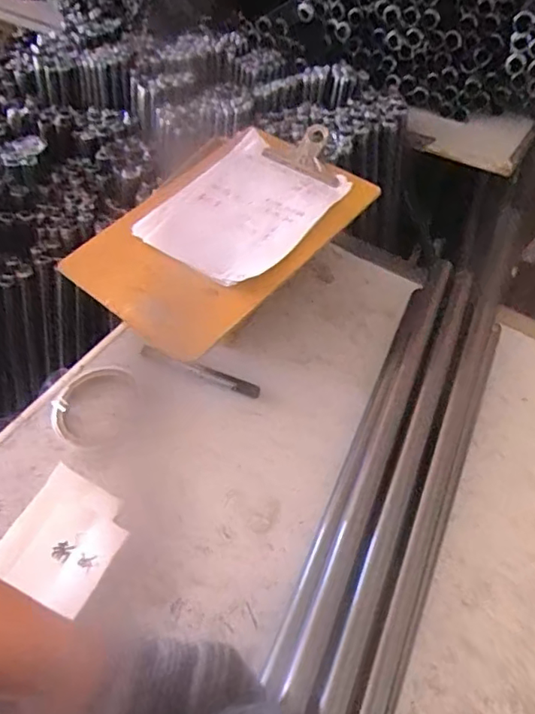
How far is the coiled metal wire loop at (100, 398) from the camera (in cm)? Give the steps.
Edge pixels: (52, 400), (135, 400)
True size ≈ 8.8 cm
Size in the image = 135 − 52 = 83 px
Focal length ≈ 560 px
Depth = focal length × true size / size in the image = 560 × 8.8 / 83 = 59.4 cm
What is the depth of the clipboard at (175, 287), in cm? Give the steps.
Edge pixels: (148, 345), (341, 168)
True size ≈ 26.9 cm
Size in the image = √((341 − 148)² + (345 − 168)²) = 262 px
Depth = focal length × true size / size in the image = 560 × 26.9 / 262 = 57.5 cm
